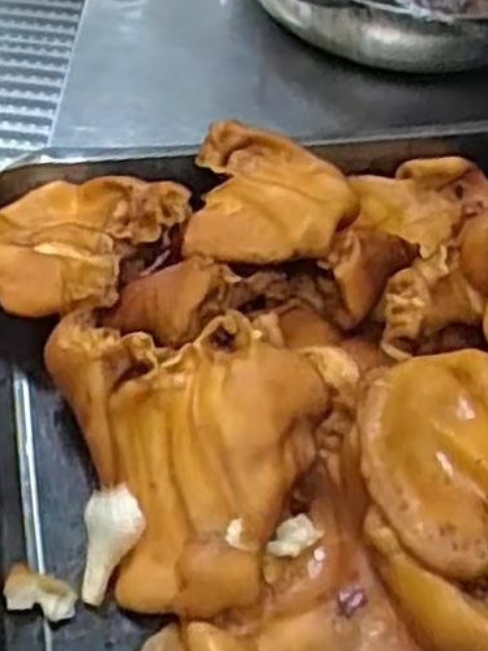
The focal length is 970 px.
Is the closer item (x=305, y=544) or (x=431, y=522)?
(x=431, y=522)

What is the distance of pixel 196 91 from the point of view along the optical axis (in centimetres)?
80.5

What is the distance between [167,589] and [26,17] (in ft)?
6.615

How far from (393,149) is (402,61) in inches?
5.72

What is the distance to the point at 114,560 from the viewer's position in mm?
521

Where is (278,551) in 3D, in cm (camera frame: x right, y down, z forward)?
(1.8, 11.7, 53.2)

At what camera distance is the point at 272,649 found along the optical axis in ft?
1.621

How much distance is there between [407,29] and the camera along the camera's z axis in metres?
0.768

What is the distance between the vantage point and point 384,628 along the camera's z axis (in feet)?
1.602

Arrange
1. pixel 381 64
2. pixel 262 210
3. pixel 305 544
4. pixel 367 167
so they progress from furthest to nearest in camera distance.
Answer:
1. pixel 381 64
2. pixel 367 167
3. pixel 262 210
4. pixel 305 544

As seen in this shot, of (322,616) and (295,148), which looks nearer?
(322,616)

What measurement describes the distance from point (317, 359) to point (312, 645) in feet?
0.484

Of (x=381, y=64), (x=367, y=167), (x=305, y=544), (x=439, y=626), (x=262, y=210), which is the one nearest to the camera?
(x=439, y=626)

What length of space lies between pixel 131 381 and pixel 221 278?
89 millimetres

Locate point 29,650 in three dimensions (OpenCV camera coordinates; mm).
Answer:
(-105, 157, 500)

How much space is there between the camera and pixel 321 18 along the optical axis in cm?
78.7

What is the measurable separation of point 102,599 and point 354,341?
0.711 feet

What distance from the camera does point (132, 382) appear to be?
21.65 inches

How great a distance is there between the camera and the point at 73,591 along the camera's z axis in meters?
0.515

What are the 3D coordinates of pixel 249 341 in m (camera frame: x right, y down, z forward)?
(0.003, 0.008, 0.554)

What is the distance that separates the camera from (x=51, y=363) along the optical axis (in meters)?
0.557

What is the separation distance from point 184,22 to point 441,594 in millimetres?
600

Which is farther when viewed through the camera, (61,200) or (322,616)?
(61,200)
